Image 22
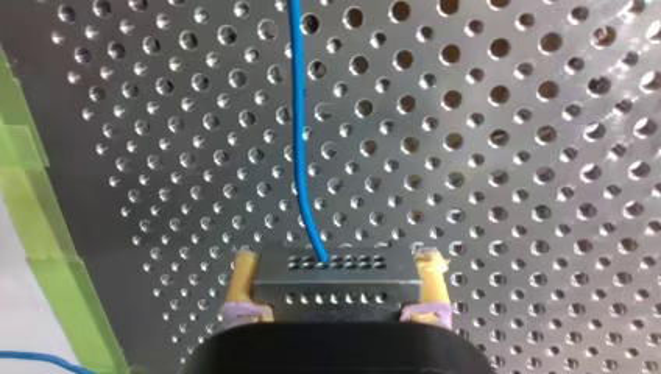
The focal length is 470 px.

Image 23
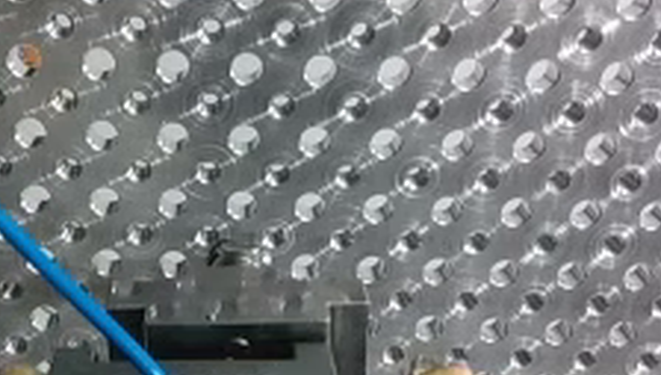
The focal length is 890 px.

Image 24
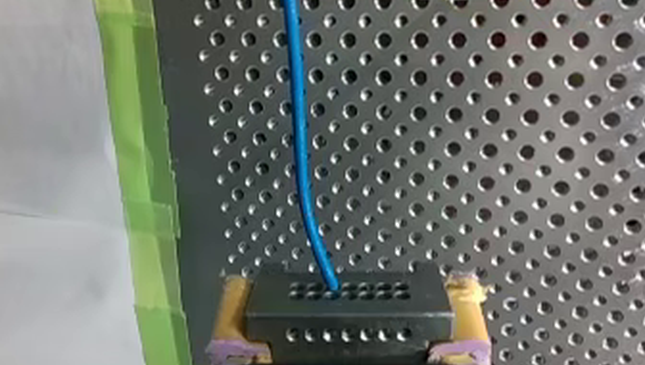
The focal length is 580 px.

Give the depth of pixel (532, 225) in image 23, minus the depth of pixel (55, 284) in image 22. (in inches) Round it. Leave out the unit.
-2
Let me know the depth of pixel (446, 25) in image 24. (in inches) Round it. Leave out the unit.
12
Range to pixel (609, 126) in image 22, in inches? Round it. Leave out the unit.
8
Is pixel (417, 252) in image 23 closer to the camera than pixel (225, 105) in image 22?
no
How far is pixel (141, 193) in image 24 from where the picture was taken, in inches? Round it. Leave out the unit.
16
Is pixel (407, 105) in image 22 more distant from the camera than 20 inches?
no
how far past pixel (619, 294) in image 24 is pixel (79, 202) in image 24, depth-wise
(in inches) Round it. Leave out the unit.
3
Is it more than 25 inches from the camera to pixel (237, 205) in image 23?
no
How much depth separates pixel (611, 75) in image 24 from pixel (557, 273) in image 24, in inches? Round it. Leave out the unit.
2
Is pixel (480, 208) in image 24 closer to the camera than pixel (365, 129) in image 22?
no
